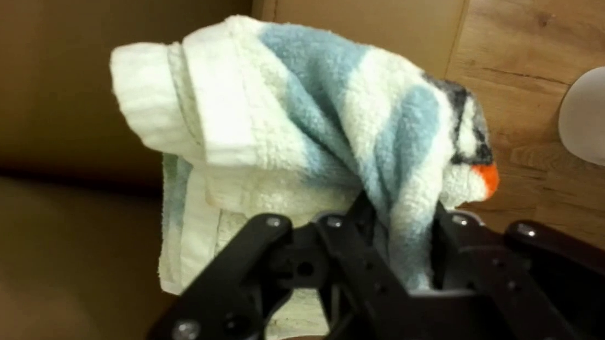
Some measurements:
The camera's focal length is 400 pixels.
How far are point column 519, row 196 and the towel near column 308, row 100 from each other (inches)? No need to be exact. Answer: About 39 inches apart.
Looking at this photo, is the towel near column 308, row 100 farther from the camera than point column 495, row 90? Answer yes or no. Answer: no
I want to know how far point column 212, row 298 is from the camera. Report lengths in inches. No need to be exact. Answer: 4 inches.
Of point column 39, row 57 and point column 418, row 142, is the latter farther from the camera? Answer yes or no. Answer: no
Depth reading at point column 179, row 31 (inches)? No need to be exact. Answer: Close to 16 inches.
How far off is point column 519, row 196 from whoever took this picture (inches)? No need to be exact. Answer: It's roughly 39 inches from the lens.
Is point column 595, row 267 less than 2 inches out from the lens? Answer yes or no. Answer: no
